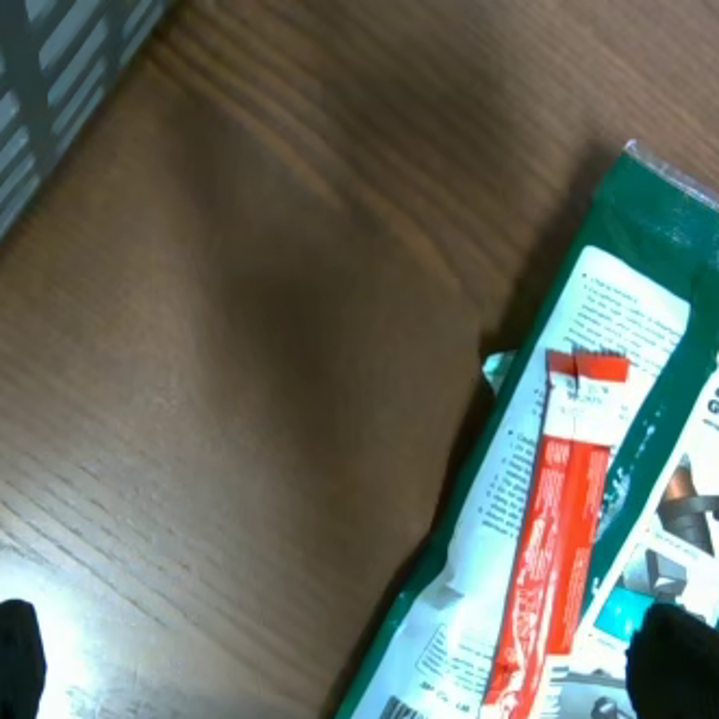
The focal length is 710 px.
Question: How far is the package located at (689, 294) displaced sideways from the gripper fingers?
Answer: 141mm to the right

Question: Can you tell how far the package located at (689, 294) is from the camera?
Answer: 275mm

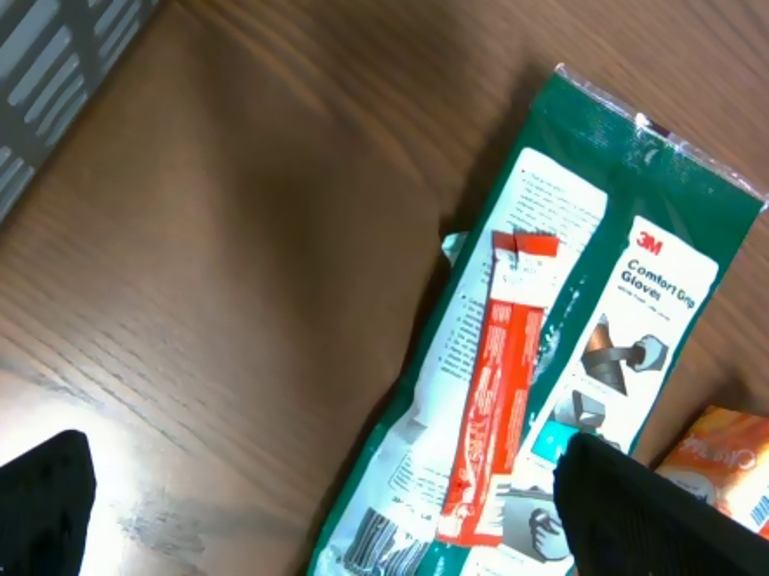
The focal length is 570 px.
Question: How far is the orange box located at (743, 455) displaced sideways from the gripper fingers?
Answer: 221mm to the right

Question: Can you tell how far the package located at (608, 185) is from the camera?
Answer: 277mm

